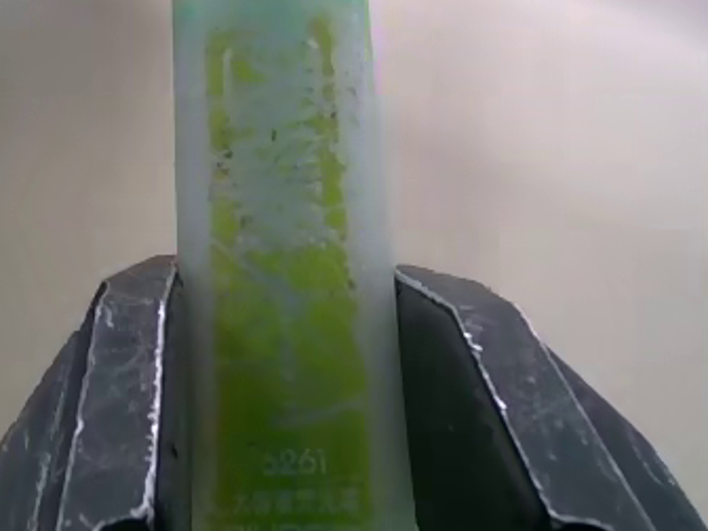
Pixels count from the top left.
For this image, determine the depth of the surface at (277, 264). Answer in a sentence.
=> Relative to the camera, the surface at (277, 264) sits at a depth of 3.3 inches.
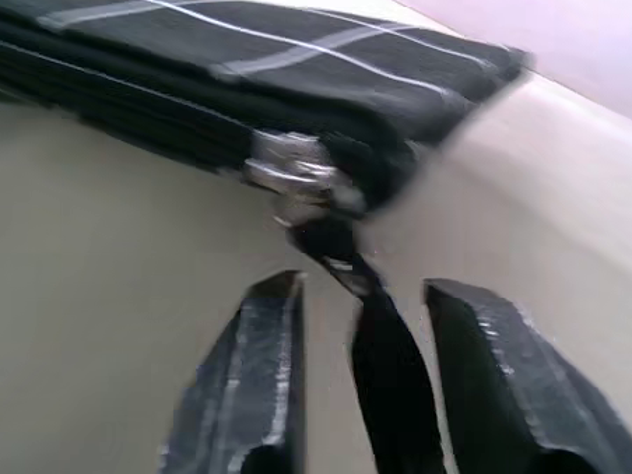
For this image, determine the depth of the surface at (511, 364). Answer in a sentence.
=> Relative to the camera, the surface at (511, 364) sits at a depth of 2.6 inches.
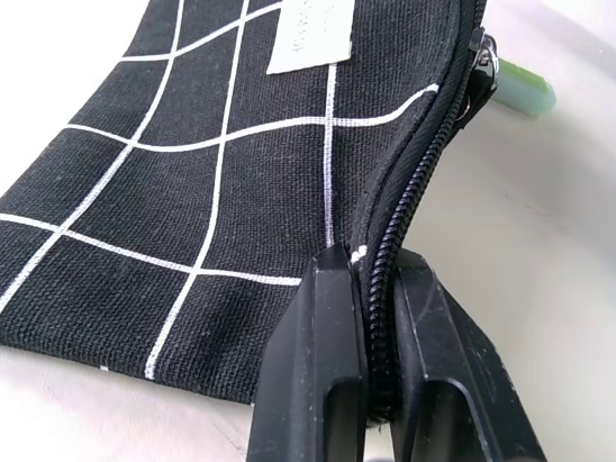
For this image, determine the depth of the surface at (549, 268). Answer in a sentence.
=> Relative to the camera, the surface at (549, 268) sits at a depth of 7.1 inches.
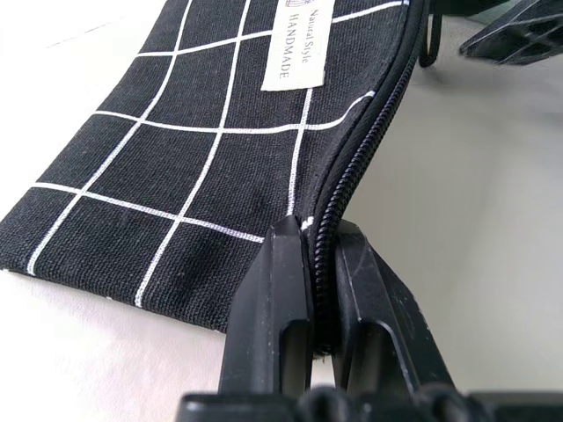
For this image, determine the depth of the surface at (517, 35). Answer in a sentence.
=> Relative to the camera, the surface at (517, 35) sits at a depth of 6.1 inches.
